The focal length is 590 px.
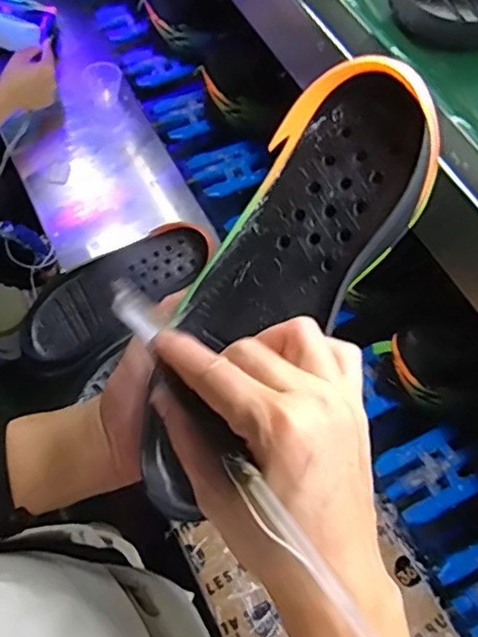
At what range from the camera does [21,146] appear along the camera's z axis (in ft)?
3.24

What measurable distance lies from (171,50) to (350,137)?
867mm

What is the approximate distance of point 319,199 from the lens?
363 mm

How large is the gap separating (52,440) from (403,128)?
295mm

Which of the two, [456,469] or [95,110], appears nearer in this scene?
[456,469]

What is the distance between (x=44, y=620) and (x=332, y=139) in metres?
0.32

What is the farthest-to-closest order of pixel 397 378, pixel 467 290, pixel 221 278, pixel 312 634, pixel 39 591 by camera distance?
1. pixel 467 290
2. pixel 397 378
3. pixel 221 278
4. pixel 39 591
5. pixel 312 634

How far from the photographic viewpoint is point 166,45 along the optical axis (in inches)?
43.49

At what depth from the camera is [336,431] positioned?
0.26 metres

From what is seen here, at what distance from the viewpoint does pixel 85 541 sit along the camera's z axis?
1.606 ft

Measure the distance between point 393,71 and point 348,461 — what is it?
0.668 ft

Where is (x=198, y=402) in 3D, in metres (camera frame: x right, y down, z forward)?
(-0.021, 0.041, 0.287)

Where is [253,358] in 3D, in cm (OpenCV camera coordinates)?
(0.6, 1.9, 28.6)

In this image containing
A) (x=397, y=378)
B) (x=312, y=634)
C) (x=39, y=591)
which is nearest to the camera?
(x=312, y=634)

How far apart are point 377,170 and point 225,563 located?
0.52 metres

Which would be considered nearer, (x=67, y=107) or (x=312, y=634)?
(x=312, y=634)

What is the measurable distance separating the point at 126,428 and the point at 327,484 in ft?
0.56

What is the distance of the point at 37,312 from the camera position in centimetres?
76.9

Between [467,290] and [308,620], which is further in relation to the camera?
[467,290]

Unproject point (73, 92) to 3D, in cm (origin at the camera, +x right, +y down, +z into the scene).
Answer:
(-29.7, -40.2, 102.5)

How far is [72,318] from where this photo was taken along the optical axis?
0.77 m

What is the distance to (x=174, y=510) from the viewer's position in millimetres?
341

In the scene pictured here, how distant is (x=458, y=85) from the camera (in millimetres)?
544
